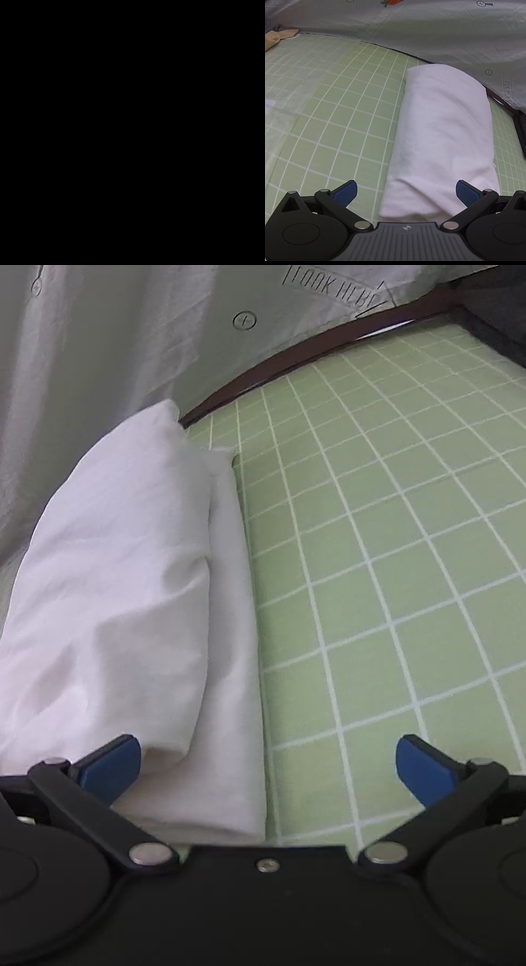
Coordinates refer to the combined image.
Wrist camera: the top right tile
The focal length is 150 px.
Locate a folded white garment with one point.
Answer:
(443,132)

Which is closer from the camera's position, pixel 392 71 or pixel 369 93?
pixel 369 93

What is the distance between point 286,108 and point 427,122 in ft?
0.877

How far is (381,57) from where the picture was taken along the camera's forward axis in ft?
1.408

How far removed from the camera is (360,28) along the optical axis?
43.9cm

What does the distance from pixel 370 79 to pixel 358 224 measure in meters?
0.335

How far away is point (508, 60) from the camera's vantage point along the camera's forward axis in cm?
39.1

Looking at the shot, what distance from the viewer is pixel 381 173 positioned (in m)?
0.221

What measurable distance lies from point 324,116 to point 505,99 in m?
0.644

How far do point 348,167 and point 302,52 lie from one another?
0.398 metres

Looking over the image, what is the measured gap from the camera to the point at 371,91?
322 mm

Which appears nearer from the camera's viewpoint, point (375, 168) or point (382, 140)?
point (375, 168)

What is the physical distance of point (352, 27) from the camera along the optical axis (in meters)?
0.435

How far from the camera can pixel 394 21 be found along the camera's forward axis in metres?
0.407

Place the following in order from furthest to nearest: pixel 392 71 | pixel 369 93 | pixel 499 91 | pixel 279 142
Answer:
pixel 499 91, pixel 392 71, pixel 369 93, pixel 279 142

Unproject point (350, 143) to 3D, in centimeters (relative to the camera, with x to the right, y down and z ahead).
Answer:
(-7.3, 2.0, 23.7)

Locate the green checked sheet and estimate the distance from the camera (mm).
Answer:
(346, 112), 270 mm

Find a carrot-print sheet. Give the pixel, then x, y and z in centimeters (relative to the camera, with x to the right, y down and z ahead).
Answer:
(447, 30), at (16.0, -33.7, 39.5)

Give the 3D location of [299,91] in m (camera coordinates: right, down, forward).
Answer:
(-0.205, -0.088, 0.267)

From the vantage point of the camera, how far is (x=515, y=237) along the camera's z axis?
0.111 feet
